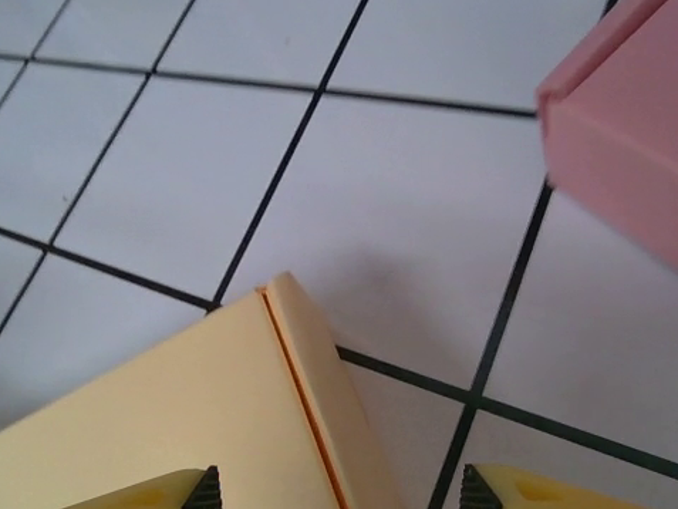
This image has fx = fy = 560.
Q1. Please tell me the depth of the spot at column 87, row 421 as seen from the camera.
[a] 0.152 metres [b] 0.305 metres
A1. a

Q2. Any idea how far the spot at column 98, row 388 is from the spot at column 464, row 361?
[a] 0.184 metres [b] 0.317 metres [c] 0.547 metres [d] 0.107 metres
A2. d

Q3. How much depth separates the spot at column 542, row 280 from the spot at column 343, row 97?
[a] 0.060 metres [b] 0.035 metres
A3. a

